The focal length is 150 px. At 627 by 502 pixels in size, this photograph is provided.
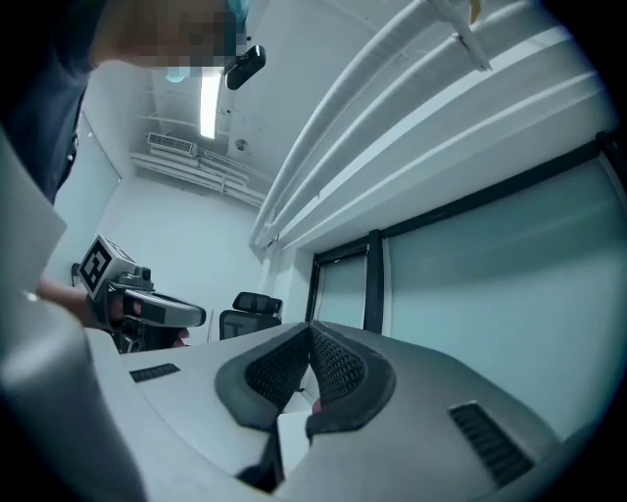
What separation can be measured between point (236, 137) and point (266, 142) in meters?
0.530

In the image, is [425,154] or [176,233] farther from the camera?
[176,233]

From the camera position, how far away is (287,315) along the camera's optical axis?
63.35 inches

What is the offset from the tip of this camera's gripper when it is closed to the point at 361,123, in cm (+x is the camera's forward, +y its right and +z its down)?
(49.6, 25.3, -68.9)

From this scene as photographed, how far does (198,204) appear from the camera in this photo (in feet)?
7.625

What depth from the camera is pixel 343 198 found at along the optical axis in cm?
119.3

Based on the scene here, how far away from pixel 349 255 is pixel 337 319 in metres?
0.640

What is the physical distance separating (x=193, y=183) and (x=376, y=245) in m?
3.340

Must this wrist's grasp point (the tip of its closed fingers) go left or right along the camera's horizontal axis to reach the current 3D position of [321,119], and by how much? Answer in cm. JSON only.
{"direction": "right", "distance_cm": 5.3}

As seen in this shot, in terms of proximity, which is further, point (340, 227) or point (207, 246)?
point (207, 246)

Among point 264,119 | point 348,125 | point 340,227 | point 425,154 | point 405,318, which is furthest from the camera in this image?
point 264,119

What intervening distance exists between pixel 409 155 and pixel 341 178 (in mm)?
497

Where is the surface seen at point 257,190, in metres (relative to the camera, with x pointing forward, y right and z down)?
(2.653, -1.067, -1.103)

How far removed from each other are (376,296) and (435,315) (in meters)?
0.404

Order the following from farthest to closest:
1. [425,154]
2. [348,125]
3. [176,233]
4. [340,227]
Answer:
[176,233] → [348,125] → [340,227] → [425,154]

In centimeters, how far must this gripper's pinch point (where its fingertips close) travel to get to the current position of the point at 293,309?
170.7

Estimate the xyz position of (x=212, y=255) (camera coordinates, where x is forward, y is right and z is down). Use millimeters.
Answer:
(2287, -1746, 130)

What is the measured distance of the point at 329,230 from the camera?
130.1 cm

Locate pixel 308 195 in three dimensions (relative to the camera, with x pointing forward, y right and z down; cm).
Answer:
(119.5, -3.7, -43.7)

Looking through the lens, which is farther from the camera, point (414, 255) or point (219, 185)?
point (219, 185)

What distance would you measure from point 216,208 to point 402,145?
299.0 cm

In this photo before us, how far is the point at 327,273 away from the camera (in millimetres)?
1743

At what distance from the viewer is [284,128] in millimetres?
1804

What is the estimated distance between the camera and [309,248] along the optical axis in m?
1.801

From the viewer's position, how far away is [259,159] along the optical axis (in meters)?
2.340

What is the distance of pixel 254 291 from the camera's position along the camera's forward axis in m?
2.542

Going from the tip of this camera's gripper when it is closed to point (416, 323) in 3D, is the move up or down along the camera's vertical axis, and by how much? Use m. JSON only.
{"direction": "down", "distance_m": 0.411}
